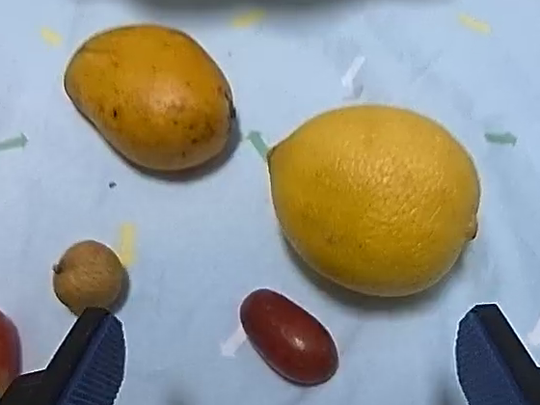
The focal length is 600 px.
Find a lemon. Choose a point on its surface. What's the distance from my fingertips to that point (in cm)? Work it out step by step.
Where the fingertips would meet: pixel (292, 321), depth: about 12.9 cm
Lemon: pixel (374, 191), depth: about 15.1 cm
Forward = object depth - fingertip depth = 15.1 - 12.9 = 2.2 cm
Right of the fingertips: about 2.1 cm
Down from the fingertips: about -2.8 cm
Distance = sqrt(forward^2 + right^2 + down^2) = sqrt(2.2^2 + 2.1^2 + (-2.8)^2) = 4.1 cm
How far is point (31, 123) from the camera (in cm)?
22.8
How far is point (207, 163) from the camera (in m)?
0.21
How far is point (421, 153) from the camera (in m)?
0.15
